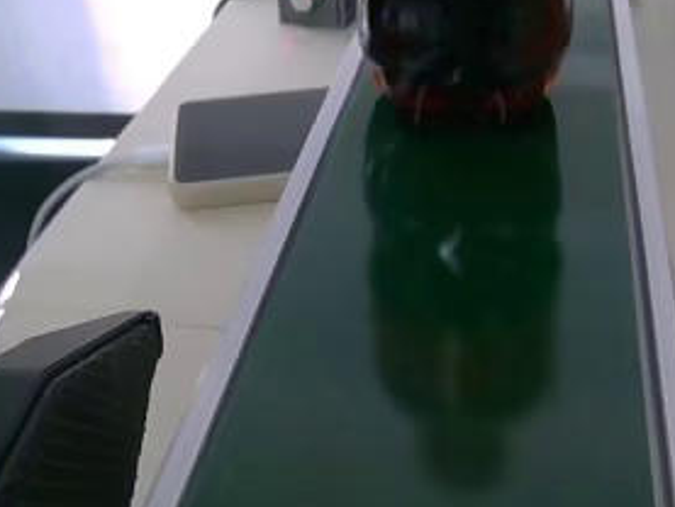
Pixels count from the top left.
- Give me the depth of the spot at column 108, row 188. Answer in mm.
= 430
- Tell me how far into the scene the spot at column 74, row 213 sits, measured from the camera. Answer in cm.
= 41.7
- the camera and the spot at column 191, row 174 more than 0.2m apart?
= yep
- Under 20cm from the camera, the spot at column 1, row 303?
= nope
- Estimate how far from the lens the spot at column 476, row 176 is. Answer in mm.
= 239
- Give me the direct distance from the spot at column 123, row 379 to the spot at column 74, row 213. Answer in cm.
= 33.8
